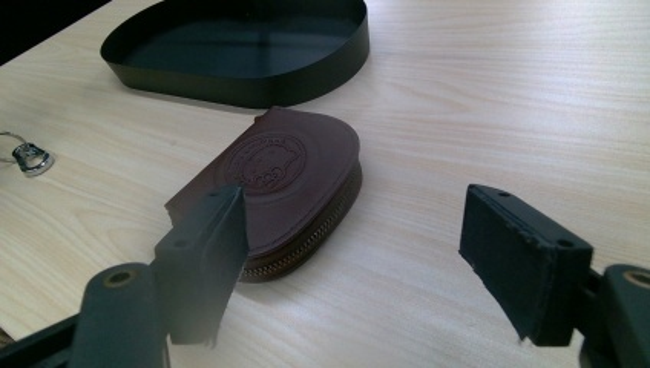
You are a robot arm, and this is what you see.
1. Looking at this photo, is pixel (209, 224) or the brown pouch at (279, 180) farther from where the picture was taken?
I'd go with the brown pouch at (279, 180).
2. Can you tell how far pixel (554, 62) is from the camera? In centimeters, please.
It's about 23.9 centimeters away.
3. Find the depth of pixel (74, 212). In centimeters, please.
Somewhere near 23.4 centimeters.
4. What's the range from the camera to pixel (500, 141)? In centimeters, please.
Its depth is about 20.2 centimeters.
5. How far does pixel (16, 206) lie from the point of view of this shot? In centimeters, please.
25.1 centimeters from the camera.
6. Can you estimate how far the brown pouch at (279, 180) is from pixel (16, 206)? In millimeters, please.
That's roughly 223 millimeters.
